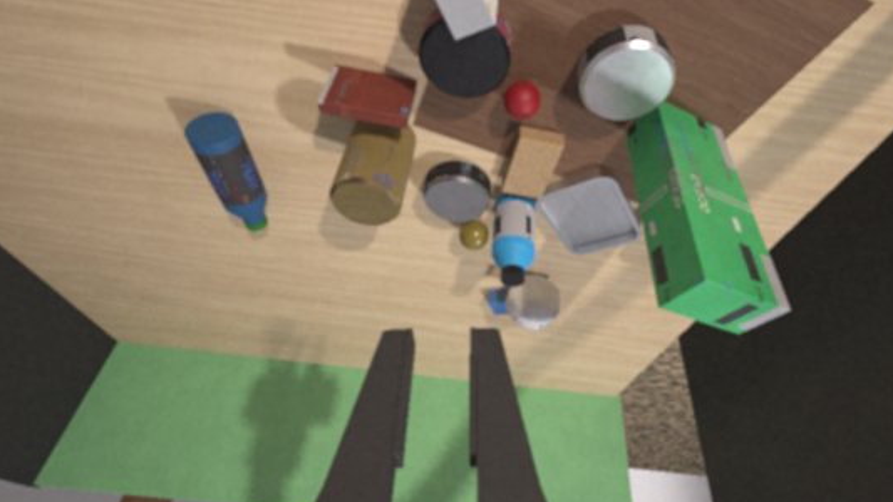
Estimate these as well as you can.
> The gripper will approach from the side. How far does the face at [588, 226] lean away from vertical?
90 deg.
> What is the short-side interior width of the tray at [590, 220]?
0.092 m.
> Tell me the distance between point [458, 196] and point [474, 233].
0.078 m.
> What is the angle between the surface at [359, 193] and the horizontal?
0 deg.
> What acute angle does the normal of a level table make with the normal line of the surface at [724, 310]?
0 deg.
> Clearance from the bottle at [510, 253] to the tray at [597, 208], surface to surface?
0.007 m.
